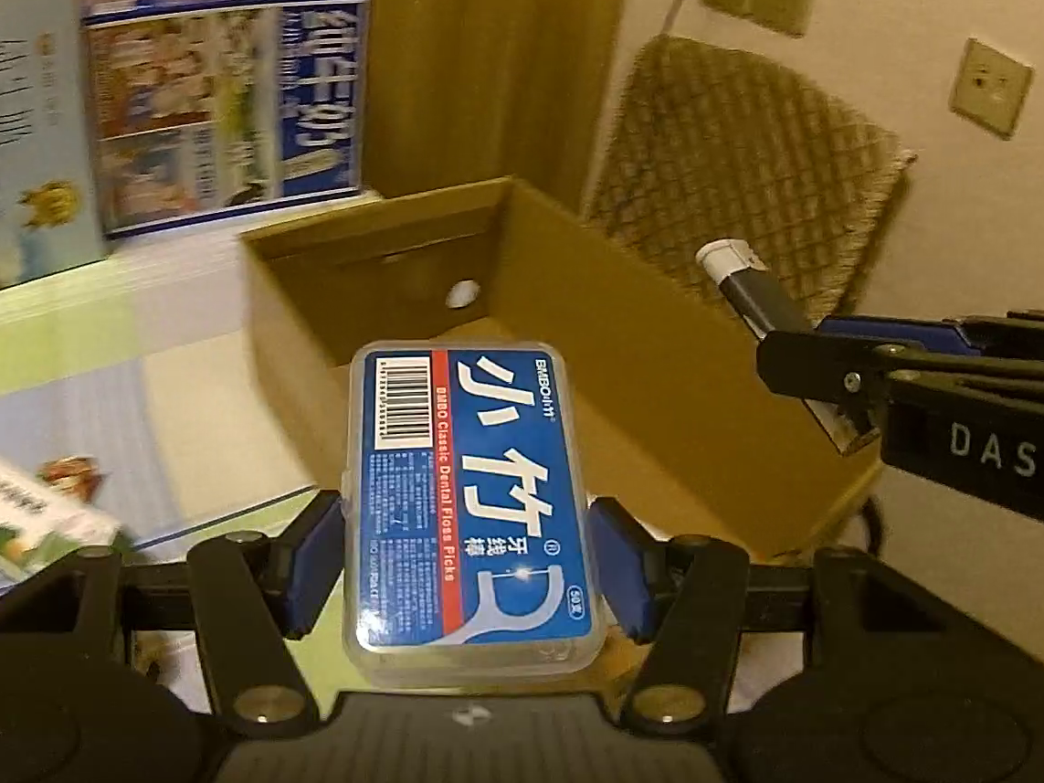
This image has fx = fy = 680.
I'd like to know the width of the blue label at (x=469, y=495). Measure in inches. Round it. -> around 2 inches
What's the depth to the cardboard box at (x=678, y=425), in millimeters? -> around 424 millimeters
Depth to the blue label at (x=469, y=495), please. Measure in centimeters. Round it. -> around 14 centimeters
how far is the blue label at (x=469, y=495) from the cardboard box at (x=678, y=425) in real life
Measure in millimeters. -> around 315 millimeters
